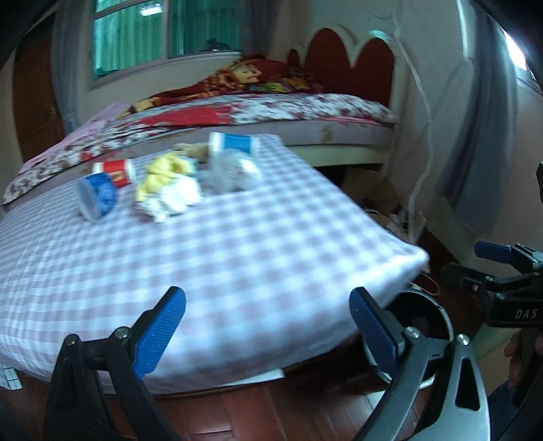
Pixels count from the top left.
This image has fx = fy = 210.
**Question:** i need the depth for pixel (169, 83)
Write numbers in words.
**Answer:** one hundred thirty-nine centimetres

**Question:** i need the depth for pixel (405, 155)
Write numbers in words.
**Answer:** eighty-three centimetres

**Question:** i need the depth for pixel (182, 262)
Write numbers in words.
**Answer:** twenty centimetres

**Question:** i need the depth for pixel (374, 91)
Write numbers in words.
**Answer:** eighty centimetres

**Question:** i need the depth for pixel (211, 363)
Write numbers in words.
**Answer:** fifteen centimetres

